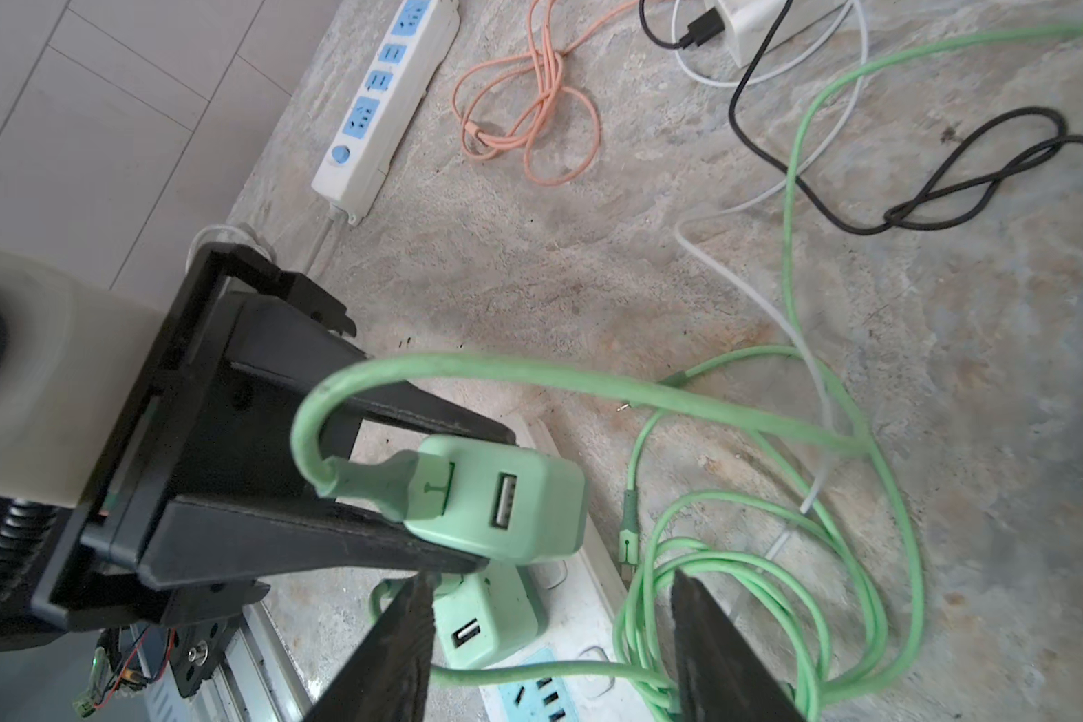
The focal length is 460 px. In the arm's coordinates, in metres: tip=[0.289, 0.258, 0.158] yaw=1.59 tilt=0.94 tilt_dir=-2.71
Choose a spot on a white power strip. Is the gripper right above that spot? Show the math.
White power strip: at (420, 35)
Where the gripper would land: (695, 560)
Error right in the picture ≈ -0.169 m
Error up in the picture ≈ 0.369 m
Picture right, in the arm's axes = (cos(yaw), sin(yaw)) = (cos(1.59), sin(1.59)) = (-0.019, 1.000)
Picture up, in the arm's axes = (-sin(yaw), cos(yaw)) = (-1.000, -0.019)
Move = error right * picture right + error up * picture up = -0.169 * (-0.019, 1.000) + 0.369 * (-1.000, -0.019) = (-0.366, -0.176) m
Goal = tip + move = (0.289, 0.258) + (-0.366, -0.176) = (-0.077, 0.082) m
Length of the move = sqrt((-0.366)^2 + (-0.176)^2) = 0.406 m
Lined up (within 0.02 m)? 0.406 >= 0.02, so no
